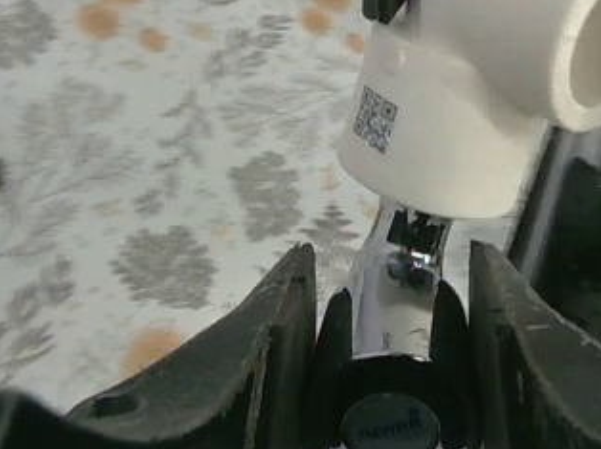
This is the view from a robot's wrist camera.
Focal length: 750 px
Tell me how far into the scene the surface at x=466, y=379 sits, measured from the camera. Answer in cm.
8.2 centimeters
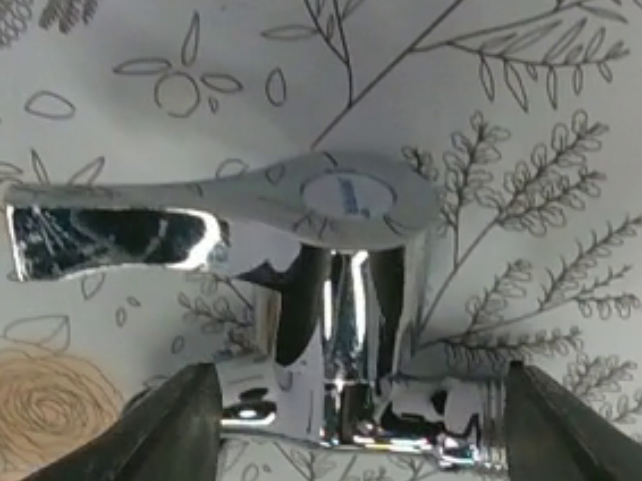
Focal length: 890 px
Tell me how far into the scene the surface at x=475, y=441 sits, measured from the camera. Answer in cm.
16.2 centimeters
